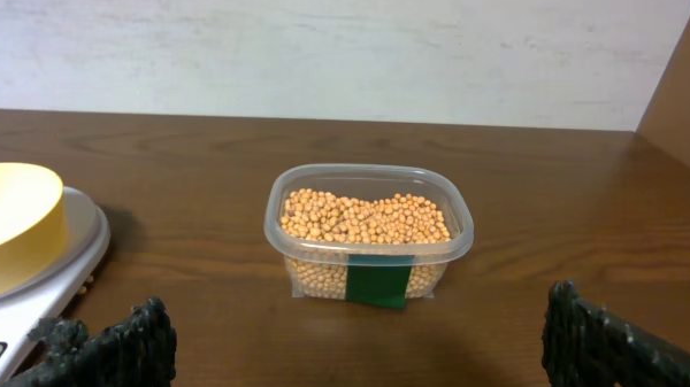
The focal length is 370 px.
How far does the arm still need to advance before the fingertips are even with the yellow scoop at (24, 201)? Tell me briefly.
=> Close to 185 mm.
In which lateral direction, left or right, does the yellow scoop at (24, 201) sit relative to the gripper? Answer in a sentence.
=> Pretty sure it's left.
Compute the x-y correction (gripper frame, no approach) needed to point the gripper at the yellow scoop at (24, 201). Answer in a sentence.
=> Shift 253 mm to the left and 49 mm down.
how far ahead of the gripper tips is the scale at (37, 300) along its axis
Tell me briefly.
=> Looks like 137 mm.
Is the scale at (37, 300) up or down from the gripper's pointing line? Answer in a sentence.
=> To aim directly at the scale at (37, 300), the end effector must shift, in its own frame, down.
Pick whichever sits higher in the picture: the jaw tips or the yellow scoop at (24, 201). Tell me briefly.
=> The yellow scoop at (24, 201) is higher in the picture.
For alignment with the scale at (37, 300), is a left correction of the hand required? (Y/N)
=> Y
